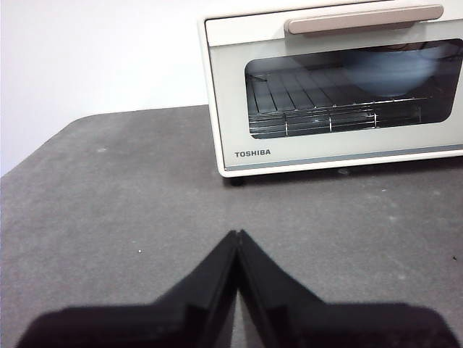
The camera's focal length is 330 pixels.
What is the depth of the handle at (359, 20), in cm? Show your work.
Physical size ≈ 13.5 cm
Edges: (285, 28), (443, 12)
Size in pixels = sqrt((443 - 285)^2 + (28 - 12)^2) = 159 px
Distance from the camera = focal length * physical size / size in pixels = 330 * 13.5 / 159 = 28.0 cm
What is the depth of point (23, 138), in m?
0.79
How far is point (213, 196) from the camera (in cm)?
41.1
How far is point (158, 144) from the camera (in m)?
0.57
